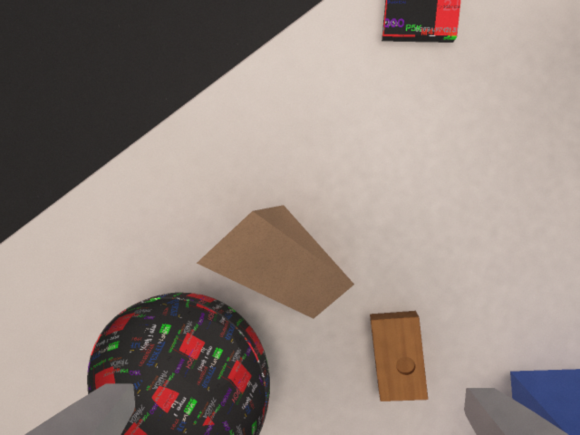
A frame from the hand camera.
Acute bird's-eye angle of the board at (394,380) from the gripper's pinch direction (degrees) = 83
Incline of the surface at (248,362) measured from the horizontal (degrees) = 37
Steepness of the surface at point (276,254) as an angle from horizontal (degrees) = 50
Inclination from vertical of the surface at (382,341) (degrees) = 90
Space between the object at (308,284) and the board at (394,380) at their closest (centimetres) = 3
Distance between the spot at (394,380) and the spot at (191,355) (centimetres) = 18
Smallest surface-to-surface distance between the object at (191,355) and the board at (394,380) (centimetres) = 9
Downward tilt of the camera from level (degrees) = 81
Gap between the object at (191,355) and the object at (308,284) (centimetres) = 3
